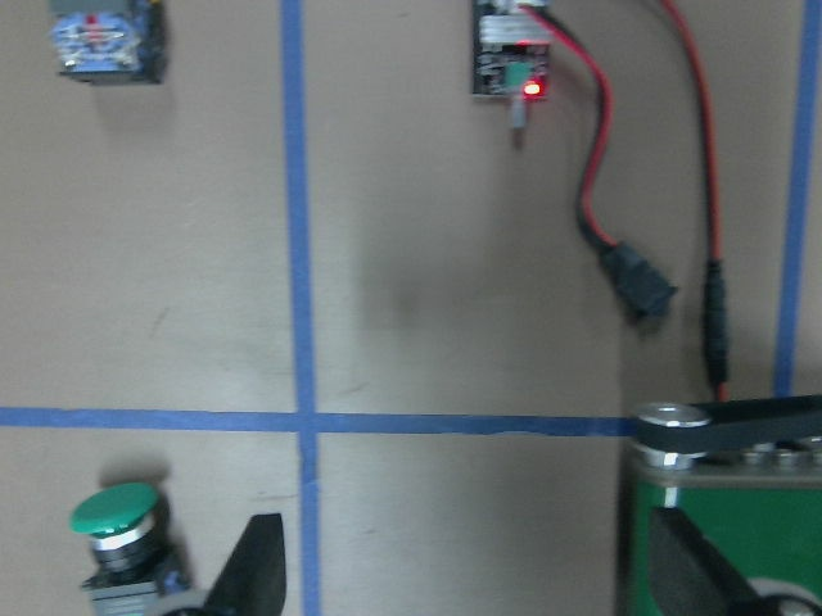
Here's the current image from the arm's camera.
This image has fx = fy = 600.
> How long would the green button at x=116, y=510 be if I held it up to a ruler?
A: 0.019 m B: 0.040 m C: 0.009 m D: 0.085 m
B
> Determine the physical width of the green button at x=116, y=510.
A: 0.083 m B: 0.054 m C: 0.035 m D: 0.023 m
D
